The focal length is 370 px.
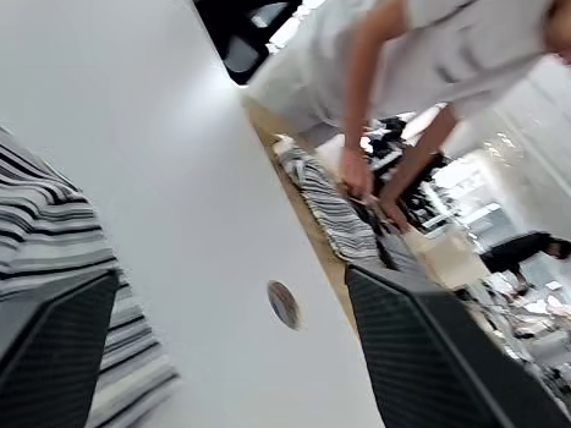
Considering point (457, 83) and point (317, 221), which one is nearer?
point (317, 221)

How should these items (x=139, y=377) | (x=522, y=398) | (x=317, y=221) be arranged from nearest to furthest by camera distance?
(x=522, y=398) < (x=139, y=377) < (x=317, y=221)

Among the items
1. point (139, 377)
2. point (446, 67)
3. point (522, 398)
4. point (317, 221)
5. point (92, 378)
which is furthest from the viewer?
point (446, 67)

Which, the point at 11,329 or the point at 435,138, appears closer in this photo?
the point at 11,329

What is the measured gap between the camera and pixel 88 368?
0.08 m

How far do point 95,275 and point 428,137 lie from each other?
1.01 metres

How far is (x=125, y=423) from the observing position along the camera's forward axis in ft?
0.49

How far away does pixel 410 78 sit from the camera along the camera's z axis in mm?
904

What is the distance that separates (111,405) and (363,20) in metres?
0.88

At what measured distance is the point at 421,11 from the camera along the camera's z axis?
0.81 metres

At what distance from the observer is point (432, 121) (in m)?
0.98

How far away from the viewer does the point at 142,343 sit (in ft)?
0.59

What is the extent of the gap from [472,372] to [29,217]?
0.598 ft

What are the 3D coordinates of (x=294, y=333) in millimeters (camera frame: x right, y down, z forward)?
(7, 102, 313)

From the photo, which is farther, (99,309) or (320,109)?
(320,109)

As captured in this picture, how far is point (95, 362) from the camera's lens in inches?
3.31

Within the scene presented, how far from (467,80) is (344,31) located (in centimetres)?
29.6

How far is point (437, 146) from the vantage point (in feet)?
3.26

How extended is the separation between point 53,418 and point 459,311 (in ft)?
0.26

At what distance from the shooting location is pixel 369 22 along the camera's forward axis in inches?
32.39

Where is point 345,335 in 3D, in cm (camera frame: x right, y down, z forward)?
(6.1, 12.6, 38.7)

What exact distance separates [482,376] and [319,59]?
35.66 inches

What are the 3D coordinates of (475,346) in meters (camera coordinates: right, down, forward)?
(0.031, 0.022, 0.063)
